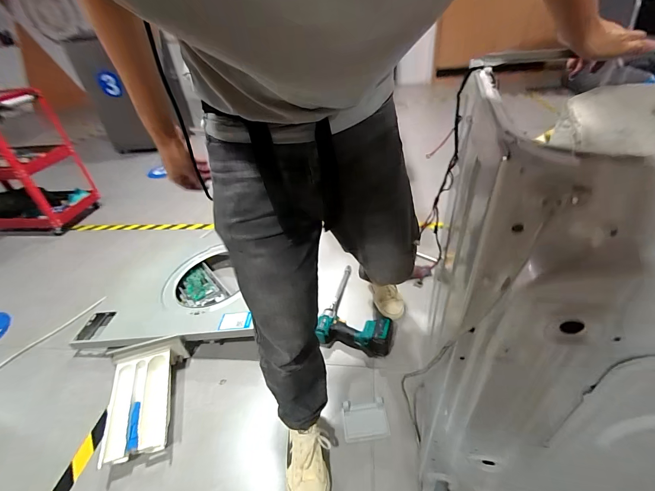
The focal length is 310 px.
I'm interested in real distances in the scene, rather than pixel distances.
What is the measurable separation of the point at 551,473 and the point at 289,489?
55.1cm

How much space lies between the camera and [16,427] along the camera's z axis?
88.9 cm

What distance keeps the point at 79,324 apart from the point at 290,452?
0.942 m

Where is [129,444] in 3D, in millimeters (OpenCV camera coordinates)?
(-514, 518, 810)

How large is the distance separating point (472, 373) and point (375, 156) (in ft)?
1.202

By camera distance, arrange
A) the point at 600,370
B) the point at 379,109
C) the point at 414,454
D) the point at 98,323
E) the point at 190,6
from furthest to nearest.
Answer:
1. the point at 98,323
2. the point at 414,454
3. the point at 379,109
4. the point at 600,370
5. the point at 190,6

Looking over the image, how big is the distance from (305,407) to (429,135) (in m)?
0.945

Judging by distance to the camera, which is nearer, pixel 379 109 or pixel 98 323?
pixel 379 109

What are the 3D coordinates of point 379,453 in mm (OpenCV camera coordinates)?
(134, 535, 801)

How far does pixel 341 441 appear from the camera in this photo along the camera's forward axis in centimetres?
82.2

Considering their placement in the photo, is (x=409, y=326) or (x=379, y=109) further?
(x=409, y=326)

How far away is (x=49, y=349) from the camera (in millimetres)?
1118

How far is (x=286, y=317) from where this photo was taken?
53.9 centimetres

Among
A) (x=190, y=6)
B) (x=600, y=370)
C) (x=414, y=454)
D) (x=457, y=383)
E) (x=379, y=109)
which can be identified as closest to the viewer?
(x=190, y=6)

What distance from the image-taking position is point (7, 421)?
890mm

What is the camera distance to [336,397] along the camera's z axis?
0.896m

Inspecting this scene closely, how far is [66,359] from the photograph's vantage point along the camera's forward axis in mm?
1107

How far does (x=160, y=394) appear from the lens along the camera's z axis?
0.909 meters

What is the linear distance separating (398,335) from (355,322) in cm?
22.5

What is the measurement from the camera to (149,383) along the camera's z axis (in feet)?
3.030

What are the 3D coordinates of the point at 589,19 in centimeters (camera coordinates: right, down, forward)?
(37.0, -31.9, 44.0)

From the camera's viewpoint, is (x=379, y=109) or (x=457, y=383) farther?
(x=379, y=109)

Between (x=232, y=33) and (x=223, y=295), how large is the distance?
3.489 feet
